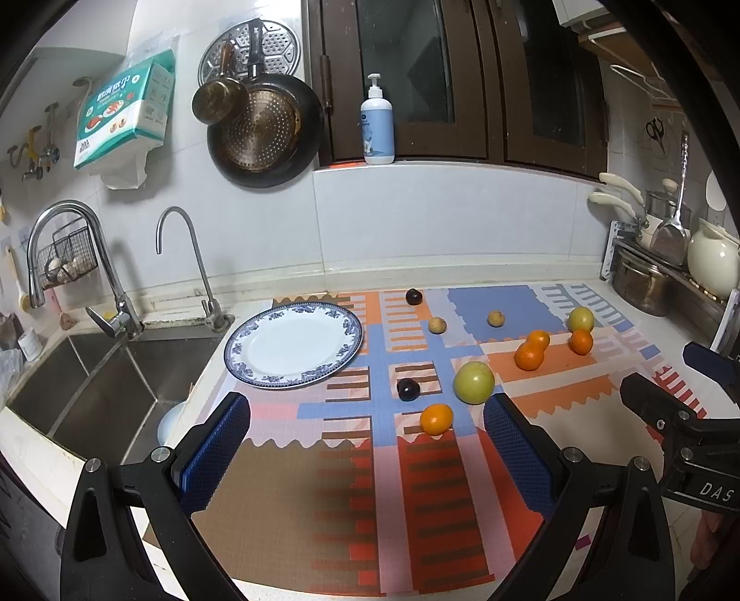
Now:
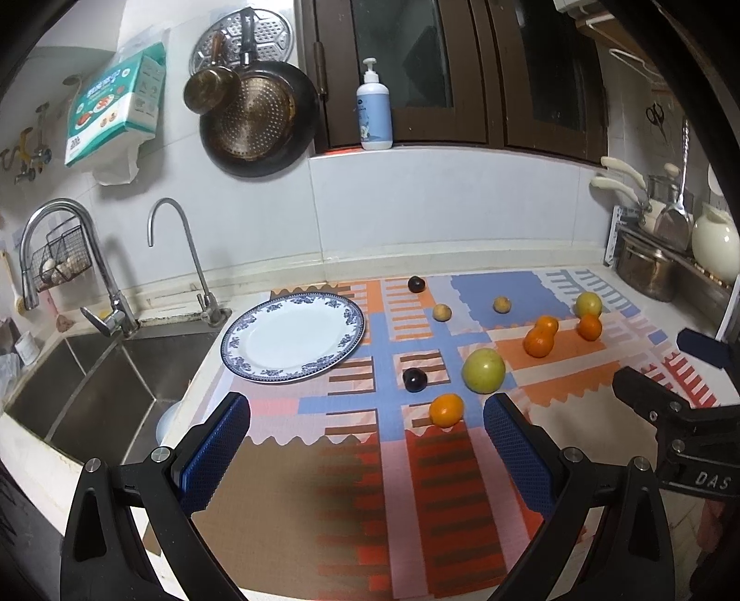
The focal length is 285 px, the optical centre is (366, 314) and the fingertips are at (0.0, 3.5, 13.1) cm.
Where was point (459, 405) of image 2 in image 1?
[449, 415]
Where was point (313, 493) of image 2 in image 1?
[310, 494]
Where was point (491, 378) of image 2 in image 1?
[480, 390]
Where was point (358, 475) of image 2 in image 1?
[352, 477]
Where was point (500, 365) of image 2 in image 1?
[490, 378]
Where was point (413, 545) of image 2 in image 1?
[401, 545]
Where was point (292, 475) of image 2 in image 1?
[291, 477]
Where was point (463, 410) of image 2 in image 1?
[452, 419]
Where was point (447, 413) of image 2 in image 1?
[436, 422]
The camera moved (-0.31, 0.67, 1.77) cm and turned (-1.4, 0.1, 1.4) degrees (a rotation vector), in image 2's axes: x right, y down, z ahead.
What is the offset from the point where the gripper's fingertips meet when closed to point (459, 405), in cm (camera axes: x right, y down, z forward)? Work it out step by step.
Same point in image 1: (449, 415)
Lens distortion: small
Without the rotation = (449, 415) rotated by (1.4, -0.1, -1.4) degrees = (450, 405)
Disparity in x = 450 − 459 = -9 px, too small to triangulate
Estimated depth ≈ 25.1 cm
Right of the camera ≈ 8.9 cm
Down from the camera ≈ 8.7 cm
From the fingertips = (right, down, depth) − fingertips = (8.9, 8.7, 25.1) − (0.0, 3.5, 13.1) = (8.9, 5.2, 12.0) cm
Would closing now pinch that exact spot? no
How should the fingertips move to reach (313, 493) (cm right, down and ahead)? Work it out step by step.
Same point in image 1: (310, 494)
Lens distortion: too large to triangulate
Estimated depth ≈ 20.6 cm
Right of the camera ≈ -4.6 cm
Down from the camera ≈ 15.4 cm
From the fingertips = (right, down, depth) − fingertips = (-4.6, 15.4, 20.6) − (0.0, 3.5, 13.1) = (-4.6, 11.9, 7.5) cm
Would closing now pinch that exact spot? no
